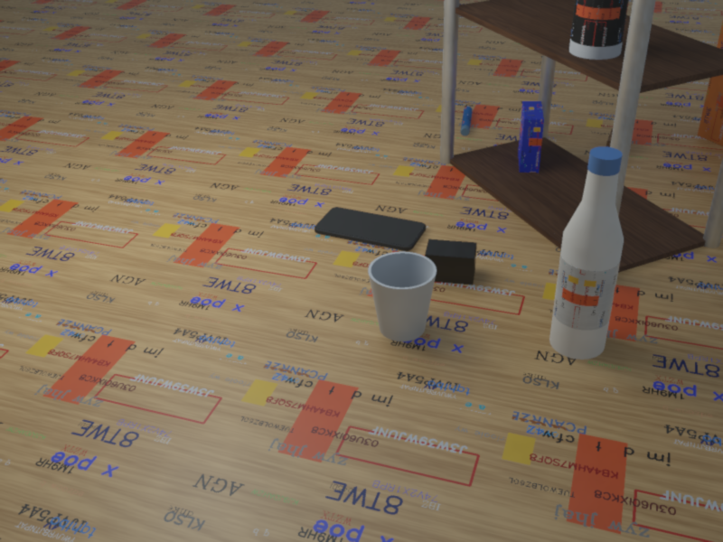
Query: Distance of the cup at (402, 303) from camera < 1.9 meters?
(a) No (b) Yes
Result: b
Query: For the phone at (370, 228) and the spot at (422, 41), which is farther from the camera?
(a) the phone at (370, 228) (b) the spot at (422, 41)
Result: b
Query: Who's farther from the camera here, the spot at (32, 187) or the spot at (370, 311)?
(a) the spot at (370, 311) (b) the spot at (32, 187)
Result: b
Query: Depth estimate for the spot at (522, 130), please.
(a) 1.188 meters (b) 1.931 meters (c) 0.731 meters (d) 3.139 meters
Result: a
Query: Is the gap between the camera and the box at (530, 136) smaller than 0.9 meters?
(a) No (b) Yes
Result: a
